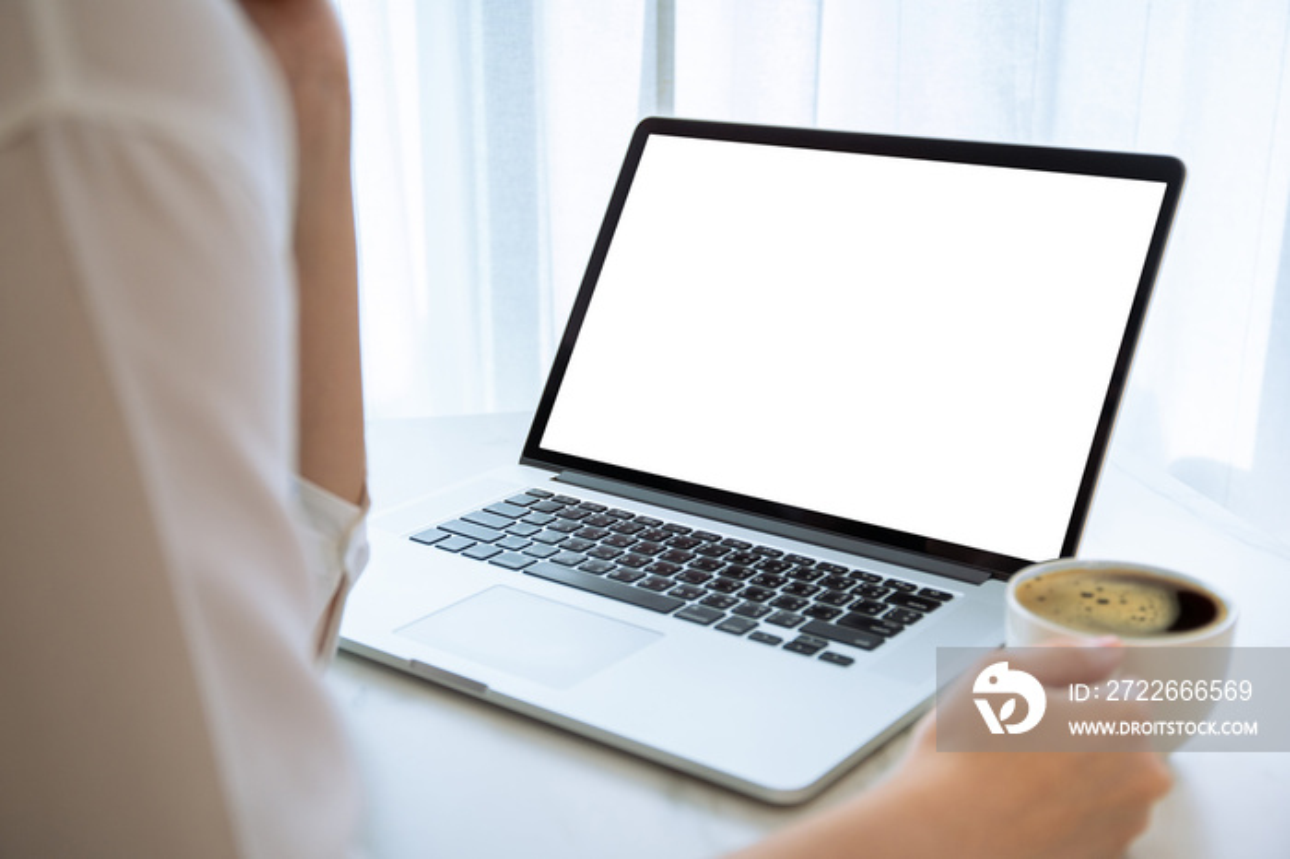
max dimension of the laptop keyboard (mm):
260
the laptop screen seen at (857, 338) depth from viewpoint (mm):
1042
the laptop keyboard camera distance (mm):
967
